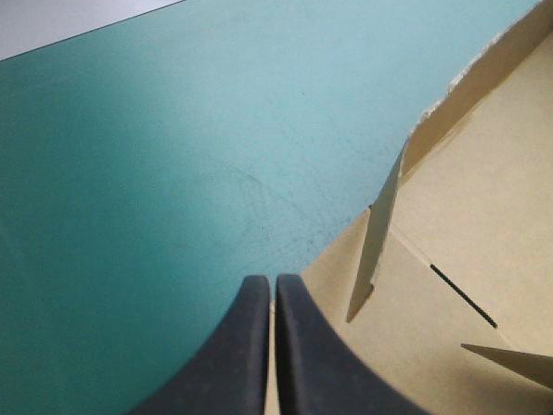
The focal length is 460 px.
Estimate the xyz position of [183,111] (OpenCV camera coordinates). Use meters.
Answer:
(-0.089, -0.091, 0.433)

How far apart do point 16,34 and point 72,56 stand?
7.1cm

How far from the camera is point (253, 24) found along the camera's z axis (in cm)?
47.5

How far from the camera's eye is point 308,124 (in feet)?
1.393

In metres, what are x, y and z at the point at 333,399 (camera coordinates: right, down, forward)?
(0.008, 0.027, 0.067)

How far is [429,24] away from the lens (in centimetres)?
46.6

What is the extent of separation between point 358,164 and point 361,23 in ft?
0.550

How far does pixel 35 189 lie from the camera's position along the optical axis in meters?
0.398

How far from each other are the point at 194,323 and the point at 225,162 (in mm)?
141

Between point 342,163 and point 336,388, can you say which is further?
point 342,163

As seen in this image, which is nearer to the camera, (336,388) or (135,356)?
(336,388)

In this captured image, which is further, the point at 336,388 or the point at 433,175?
the point at 433,175

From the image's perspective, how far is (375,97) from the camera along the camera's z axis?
0.435 m

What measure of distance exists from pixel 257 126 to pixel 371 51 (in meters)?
0.143

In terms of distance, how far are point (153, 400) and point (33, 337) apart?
0.336 meters

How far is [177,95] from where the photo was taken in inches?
17.34

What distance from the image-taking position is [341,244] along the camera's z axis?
1.227 feet

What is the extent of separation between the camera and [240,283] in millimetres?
369

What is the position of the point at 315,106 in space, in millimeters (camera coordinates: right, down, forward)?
(37, -96, 432)

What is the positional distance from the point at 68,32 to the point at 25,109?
99 mm

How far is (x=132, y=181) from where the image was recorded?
0.402 m
